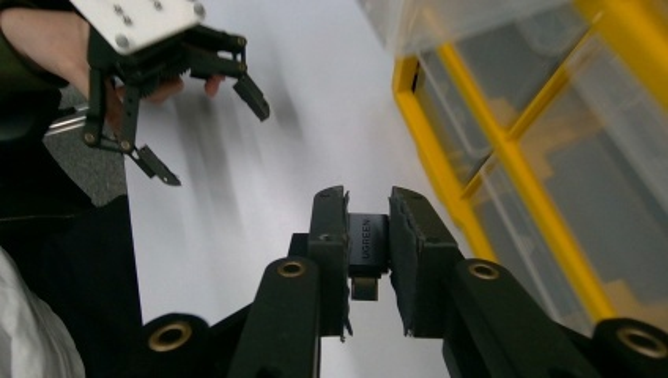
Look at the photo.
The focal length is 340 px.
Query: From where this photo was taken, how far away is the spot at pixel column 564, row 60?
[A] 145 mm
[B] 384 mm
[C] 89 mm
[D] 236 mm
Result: [A] 145 mm
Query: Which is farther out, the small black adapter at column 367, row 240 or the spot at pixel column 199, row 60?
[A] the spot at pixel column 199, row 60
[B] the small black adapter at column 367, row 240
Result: [A] the spot at pixel column 199, row 60
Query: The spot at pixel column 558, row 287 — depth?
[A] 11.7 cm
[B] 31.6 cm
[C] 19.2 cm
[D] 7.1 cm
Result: [C] 19.2 cm
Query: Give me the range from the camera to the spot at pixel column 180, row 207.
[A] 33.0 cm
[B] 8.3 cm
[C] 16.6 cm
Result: [A] 33.0 cm
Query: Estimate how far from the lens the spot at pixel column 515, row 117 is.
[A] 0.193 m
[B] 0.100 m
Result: [A] 0.193 m
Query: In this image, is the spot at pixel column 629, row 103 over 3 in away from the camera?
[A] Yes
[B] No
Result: [A] Yes
